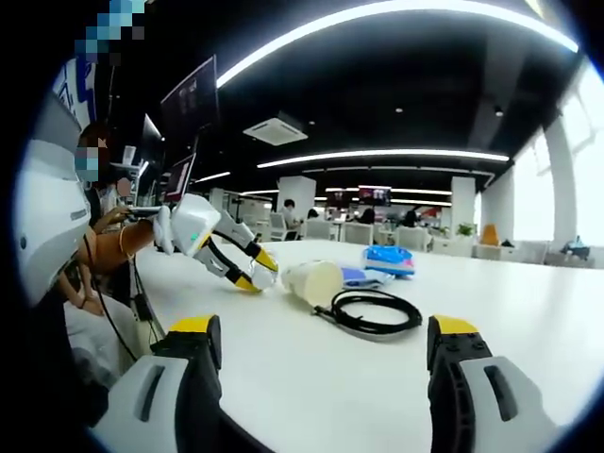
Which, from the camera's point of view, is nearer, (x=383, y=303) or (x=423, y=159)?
(x=383, y=303)

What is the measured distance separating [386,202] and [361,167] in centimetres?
165.7

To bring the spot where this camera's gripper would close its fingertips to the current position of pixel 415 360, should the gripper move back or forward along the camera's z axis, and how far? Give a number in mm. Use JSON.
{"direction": "forward", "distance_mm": 24}

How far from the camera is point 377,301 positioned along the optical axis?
0.308 metres

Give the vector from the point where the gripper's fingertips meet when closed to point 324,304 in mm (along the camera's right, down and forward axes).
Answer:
(-7, 57, 157)

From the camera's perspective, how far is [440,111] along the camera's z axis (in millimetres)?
2340

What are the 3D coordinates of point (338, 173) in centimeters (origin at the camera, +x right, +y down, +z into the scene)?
(42.5, -142.0, 492.1)

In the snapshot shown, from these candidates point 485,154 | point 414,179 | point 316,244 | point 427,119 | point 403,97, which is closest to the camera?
point 316,244

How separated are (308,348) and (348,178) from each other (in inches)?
199.88

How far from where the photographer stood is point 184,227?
20.6 centimetres

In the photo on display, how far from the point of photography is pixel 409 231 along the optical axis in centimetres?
268.8

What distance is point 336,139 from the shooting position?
12.592 ft

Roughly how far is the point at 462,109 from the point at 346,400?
3.509 metres

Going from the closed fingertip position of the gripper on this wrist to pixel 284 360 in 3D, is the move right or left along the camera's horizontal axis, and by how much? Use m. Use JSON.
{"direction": "left", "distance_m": 0.045}

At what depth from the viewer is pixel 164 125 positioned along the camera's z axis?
80.2 cm

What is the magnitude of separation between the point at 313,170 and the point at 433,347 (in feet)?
16.664

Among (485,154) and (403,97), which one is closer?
(403,97)

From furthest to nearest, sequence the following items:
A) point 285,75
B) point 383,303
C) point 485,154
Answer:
point 485,154
point 285,75
point 383,303

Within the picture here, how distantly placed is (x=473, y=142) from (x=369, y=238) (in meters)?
2.944

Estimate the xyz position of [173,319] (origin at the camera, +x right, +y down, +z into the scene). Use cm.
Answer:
(-18.0, 10.9, 17.4)

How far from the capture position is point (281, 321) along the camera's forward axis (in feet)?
0.763

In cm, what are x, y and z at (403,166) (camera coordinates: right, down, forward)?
(199.0, -152.7, 442.5)

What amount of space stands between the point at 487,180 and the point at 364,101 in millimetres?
3780

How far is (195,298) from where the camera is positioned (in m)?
0.247

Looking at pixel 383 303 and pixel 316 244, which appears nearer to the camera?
pixel 383 303

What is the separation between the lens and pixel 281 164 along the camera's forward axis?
479.1 cm

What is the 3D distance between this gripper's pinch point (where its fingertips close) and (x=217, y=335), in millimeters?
79
